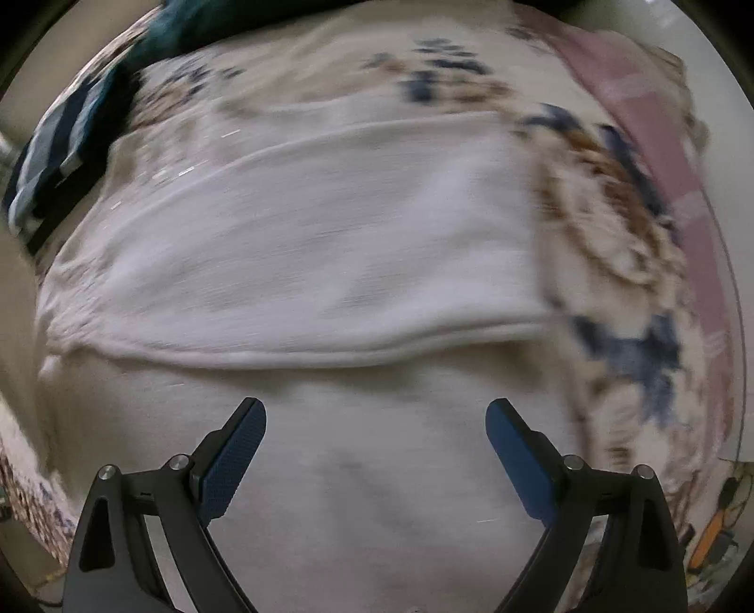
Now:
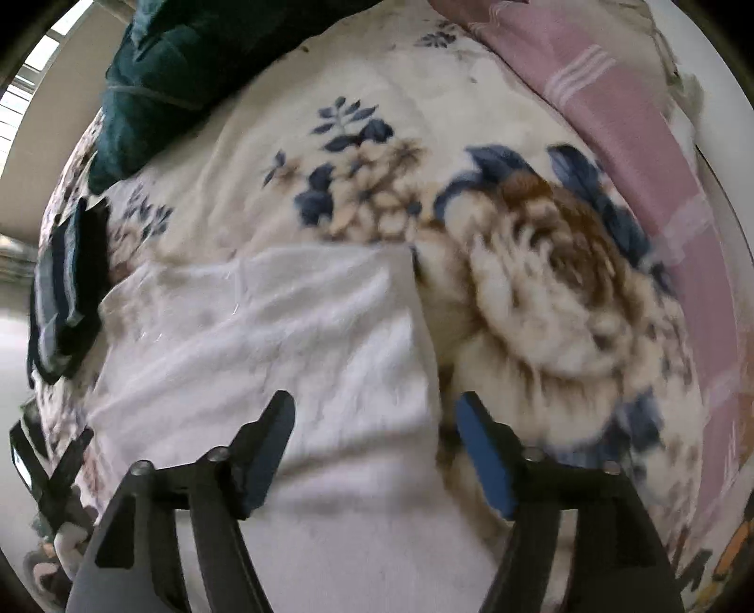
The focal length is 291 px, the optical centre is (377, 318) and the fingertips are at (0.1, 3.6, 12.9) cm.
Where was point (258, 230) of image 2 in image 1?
[356, 93]
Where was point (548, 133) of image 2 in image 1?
[598, 116]
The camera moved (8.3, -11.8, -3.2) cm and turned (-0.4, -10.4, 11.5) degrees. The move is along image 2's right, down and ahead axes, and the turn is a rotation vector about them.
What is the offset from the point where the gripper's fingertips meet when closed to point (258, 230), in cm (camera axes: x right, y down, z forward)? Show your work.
In image 1: (356, 93)
Lens distortion: too large to triangulate
Depth by eye ≈ 23.6 cm
Right of the camera ≈ -10.5 cm
Down from the camera ≈ -7.9 cm
Offset = (right, down, depth) - fingertips = (-10.5, -7.9, 23.6) - (0.1, 3.6, 12.9) = (-10.6, -11.5, 10.7) cm
Would closing now pinch that exact spot? no
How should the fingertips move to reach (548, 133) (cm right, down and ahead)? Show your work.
In image 1: (598, 116)
Lens distortion: too large to triangulate
Depth by eye ≈ 18.1 cm
Right of the camera ≈ 14.8 cm
Down from the camera ≈ -16.0 cm
Offset = (right, down, depth) - fingertips = (14.8, -16.0, 18.1) - (0.1, 3.6, 12.9) = (14.7, -19.6, 5.2) cm
Would closing now pinch that exact spot? no
